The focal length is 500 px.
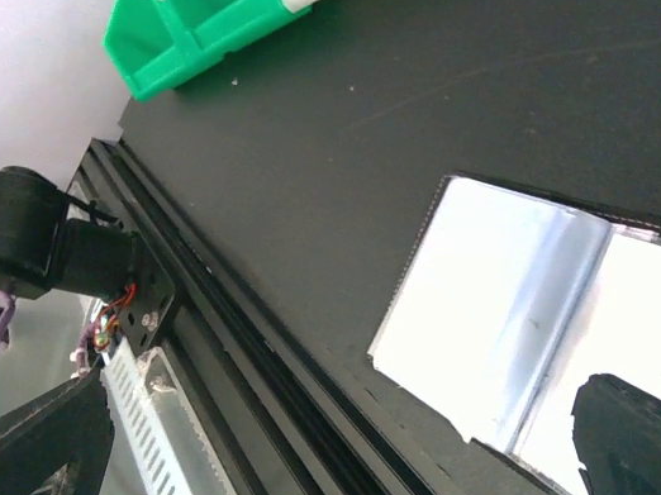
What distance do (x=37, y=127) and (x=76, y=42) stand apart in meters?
0.121

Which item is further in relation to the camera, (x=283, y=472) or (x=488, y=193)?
(x=283, y=472)

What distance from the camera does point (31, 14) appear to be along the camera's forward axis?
1.881ft

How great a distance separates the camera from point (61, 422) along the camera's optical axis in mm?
79

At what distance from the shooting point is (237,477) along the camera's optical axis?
0.287 m

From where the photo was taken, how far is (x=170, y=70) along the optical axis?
0.448 m

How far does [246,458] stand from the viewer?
0.292 metres

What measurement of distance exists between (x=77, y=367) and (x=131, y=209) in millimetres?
158

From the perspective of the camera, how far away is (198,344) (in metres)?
0.353

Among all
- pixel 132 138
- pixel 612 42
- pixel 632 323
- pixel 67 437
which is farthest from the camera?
pixel 132 138

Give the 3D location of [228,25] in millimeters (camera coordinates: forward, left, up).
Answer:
(379, 80, 173)

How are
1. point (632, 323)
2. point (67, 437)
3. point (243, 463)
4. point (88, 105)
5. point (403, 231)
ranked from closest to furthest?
point (67, 437)
point (632, 323)
point (403, 231)
point (243, 463)
point (88, 105)

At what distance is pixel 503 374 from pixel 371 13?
0.246 meters

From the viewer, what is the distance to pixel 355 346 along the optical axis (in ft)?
0.841

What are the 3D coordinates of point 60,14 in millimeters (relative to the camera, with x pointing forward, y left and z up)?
(589, 331, 285)

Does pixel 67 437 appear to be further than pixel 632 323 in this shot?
No

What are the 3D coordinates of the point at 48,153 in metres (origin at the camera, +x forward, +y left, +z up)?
(0.656, 0.379, 0.126)

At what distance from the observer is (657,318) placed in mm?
161

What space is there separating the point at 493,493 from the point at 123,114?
0.597m

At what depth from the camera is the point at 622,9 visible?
8.07 inches

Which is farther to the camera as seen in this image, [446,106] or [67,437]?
[446,106]

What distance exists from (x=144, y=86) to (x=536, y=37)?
0.386 m

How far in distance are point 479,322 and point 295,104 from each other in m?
0.220
